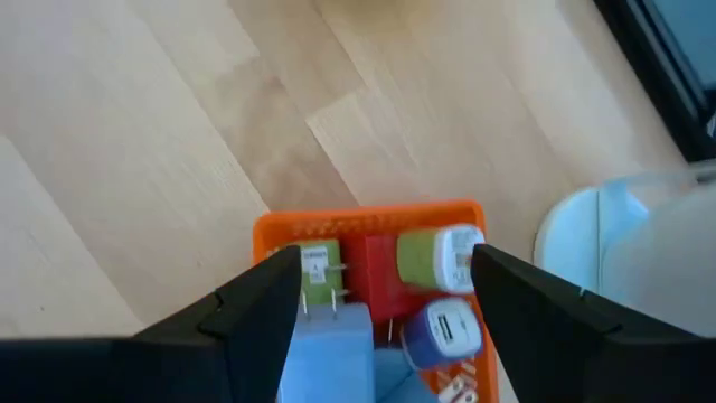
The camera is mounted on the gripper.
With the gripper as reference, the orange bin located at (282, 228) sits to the left.
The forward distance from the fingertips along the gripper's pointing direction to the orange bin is 2.3 inches.
